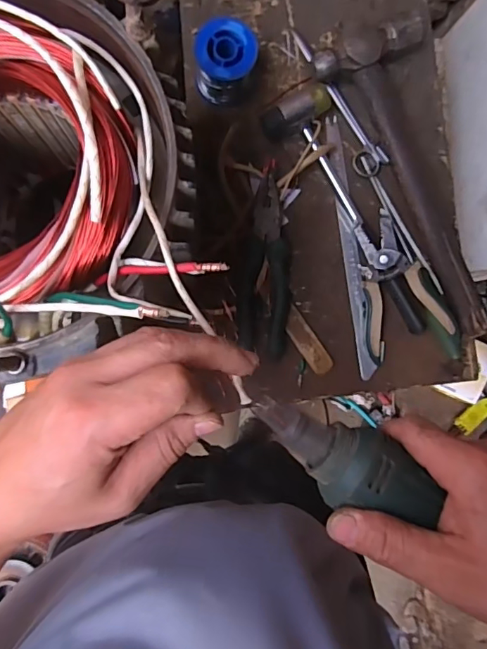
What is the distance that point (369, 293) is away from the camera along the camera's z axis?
52.9cm

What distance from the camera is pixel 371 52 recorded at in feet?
1.725

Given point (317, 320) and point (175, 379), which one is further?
point (317, 320)

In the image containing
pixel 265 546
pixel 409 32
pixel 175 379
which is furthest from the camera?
pixel 409 32

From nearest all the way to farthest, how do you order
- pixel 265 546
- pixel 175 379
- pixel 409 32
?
pixel 175 379 < pixel 265 546 < pixel 409 32

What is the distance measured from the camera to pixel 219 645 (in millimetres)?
264

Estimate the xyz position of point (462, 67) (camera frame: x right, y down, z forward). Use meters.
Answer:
(0.302, -0.354, 0.679)

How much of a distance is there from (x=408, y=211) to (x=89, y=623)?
1.576 ft

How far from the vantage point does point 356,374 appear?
1.826ft

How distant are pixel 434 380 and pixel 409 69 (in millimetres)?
358

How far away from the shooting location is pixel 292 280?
0.555 meters

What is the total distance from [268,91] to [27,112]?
0.299 metres

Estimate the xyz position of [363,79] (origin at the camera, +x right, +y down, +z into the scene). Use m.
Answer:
(0.130, -0.265, 0.533)

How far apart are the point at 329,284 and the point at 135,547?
0.337 m

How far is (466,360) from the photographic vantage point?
552mm

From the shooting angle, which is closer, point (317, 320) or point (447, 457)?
point (447, 457)

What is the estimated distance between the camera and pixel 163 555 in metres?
0.335

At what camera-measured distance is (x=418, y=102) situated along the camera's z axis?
1.827 ft

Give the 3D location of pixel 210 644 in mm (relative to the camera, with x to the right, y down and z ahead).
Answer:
(-18, 173, 266)

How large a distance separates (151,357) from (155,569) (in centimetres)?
17.3

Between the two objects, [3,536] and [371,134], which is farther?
[371,134]

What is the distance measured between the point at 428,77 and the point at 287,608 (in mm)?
569

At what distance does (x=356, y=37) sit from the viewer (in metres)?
0.524
